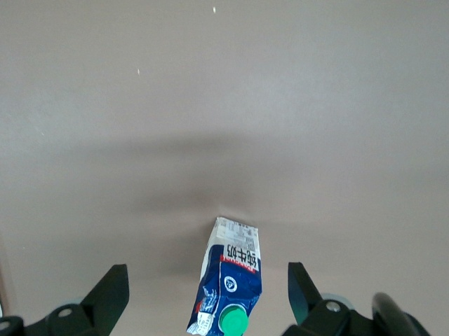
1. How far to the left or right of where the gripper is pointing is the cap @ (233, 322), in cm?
2.0 to the right
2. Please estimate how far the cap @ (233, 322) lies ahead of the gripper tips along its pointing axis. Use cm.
12.1
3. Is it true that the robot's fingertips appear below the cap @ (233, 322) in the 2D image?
no
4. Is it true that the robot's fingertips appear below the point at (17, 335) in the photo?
no
